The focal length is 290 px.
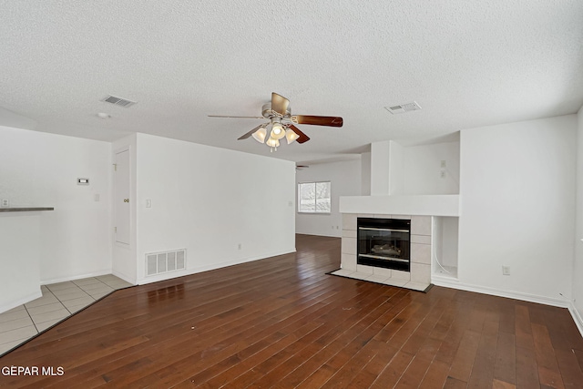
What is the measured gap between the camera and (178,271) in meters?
4.82

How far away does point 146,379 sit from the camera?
2.02m

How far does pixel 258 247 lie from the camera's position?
247 inches

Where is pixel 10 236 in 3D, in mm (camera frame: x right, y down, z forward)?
(-3335, 497, 3385)

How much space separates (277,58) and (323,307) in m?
2.75

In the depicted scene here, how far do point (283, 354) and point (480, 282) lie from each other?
10.5 feet

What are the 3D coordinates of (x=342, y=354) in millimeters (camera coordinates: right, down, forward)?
(429, 1335, 2375)

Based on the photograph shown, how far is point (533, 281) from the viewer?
367 cm

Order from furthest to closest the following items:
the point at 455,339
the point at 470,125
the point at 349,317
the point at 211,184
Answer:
the point at 211,184, the point at 470,125, the point at 349,317, the point at 455,339

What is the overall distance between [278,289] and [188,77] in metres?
2.99

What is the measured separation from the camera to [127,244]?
453 centimetres

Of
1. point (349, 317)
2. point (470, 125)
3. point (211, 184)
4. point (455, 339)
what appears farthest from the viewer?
point (211, 184)

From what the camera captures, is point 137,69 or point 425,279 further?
point 425,279

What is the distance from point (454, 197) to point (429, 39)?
117 inches

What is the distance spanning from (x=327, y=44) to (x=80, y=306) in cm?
390

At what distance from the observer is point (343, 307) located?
3434 millimetres

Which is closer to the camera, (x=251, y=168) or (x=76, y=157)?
(x=76, y=157)

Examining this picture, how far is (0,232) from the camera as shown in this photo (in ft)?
10.8

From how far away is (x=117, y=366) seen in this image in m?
2.18

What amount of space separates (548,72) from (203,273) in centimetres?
514

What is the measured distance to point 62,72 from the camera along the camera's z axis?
2.34m

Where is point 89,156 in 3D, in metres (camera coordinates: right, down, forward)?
(-3.37, -0.64, 4.76)

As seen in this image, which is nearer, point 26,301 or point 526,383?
point 526,383
